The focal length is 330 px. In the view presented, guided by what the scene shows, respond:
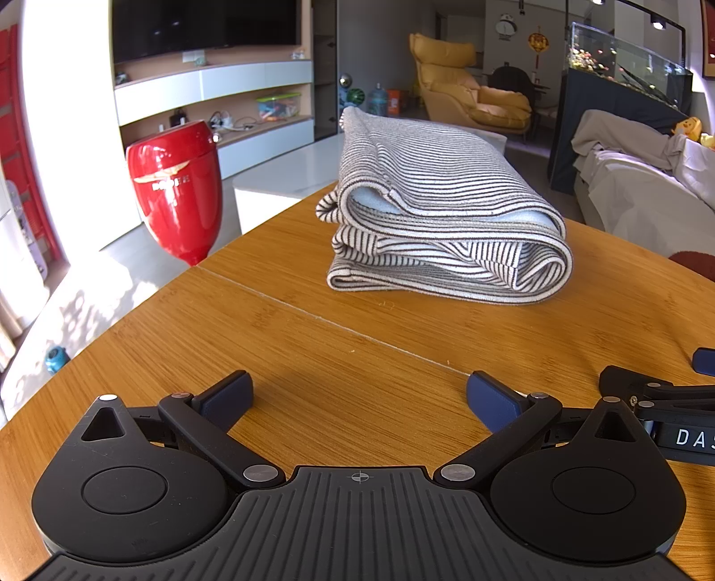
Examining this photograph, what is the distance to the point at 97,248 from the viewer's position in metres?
1.364

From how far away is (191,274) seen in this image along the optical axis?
23.5cm

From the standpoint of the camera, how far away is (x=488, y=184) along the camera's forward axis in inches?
7.72

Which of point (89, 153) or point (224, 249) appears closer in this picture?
point (224, 249)

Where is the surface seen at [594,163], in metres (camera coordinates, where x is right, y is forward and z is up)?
(1.147, 1.237, 0.641)

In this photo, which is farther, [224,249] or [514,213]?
[224,249]

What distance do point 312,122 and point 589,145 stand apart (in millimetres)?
2101

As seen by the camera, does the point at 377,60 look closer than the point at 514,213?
No

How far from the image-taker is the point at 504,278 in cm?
18.4

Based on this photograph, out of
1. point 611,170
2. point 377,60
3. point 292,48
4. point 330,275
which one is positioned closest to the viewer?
point 330,275

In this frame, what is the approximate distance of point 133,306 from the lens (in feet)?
3.343

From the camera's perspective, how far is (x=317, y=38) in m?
2.242

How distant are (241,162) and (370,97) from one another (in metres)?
2.285

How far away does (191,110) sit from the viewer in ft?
5.810

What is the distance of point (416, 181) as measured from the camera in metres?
0.197

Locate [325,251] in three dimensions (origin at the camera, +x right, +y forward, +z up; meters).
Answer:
(-0.025, 0.256, 0.034)

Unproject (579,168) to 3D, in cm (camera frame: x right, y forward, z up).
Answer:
(125.6, 149.4, 72.2)

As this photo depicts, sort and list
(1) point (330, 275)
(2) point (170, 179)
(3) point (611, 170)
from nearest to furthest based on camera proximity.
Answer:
1. (1) point (330, 275)
2. (2) point (170, 179)
3. (3) point (611, 170)

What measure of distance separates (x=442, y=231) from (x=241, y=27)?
2.434 metres

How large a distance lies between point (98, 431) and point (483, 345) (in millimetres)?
182

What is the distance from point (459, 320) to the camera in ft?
0.639

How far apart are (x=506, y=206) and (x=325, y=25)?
3102 mm

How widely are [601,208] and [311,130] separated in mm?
2288
